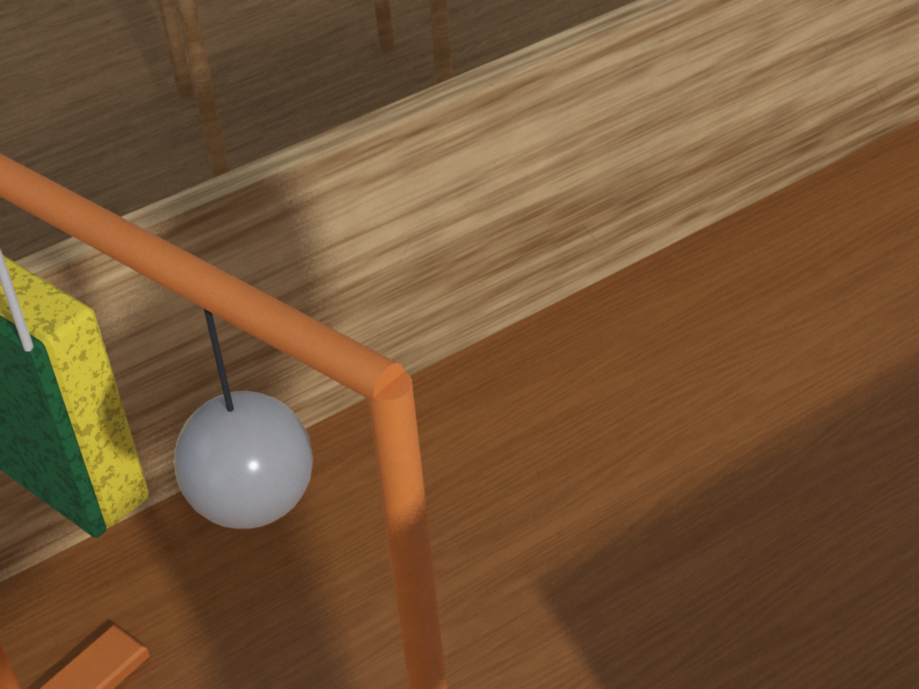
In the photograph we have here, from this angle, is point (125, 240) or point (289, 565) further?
point (289, 565)

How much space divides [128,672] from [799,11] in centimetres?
66.0

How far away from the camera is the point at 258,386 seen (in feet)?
3.266

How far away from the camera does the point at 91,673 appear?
0.887m

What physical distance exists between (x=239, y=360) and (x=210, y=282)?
1.853 feet

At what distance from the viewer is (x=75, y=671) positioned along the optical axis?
0.889m

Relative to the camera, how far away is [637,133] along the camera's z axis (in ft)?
3.525

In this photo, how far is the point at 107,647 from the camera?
90.1 cm

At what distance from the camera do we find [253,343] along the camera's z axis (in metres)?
0.971

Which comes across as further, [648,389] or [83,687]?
[648,389]

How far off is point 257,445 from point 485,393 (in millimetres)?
613

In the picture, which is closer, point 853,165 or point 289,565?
point 289,565

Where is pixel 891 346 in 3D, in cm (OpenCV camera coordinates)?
(30.6, 0.1, 106.9)

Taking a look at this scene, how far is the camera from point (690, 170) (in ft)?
3.714

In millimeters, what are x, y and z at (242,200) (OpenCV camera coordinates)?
(-130, -86, 902)

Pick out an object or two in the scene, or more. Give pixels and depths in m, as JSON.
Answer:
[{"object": "sponge", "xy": [64, 409], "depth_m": 0.554}]

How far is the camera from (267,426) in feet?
1.489

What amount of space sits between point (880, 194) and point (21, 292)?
81.9 centimetres
